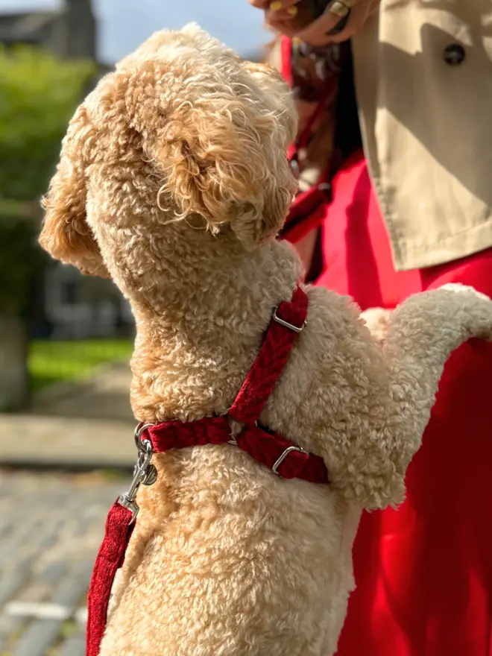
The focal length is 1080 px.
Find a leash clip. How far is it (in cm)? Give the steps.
Position in the image: (139, 472)
Endpoints: (130, 522), (149, 424)
Size in the image = sqrt((149 - 130)^2 + (522 - 424)^2) = 100 px
Physical size ≈ 7.6 cm
Distance from the camera = focal length * physical size / size in the image = 1080 * 7.6 / 100 = 82.1 cm
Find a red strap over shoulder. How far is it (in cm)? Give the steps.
Position in the image: (270, 358)
Endpoints: (241, 421), (303, 291)
Size in the image = sqrt((303 - 241)^2 + (421 - 291)^2) = 144 px
Physical size ≈ 10.8 cm
Distance from the camera = focal length * physical size / size in the image = 1080 * 10.8 / 144 = 81.0 cm
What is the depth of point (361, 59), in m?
0.991
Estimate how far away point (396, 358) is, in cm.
86.0
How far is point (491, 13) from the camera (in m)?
0.899
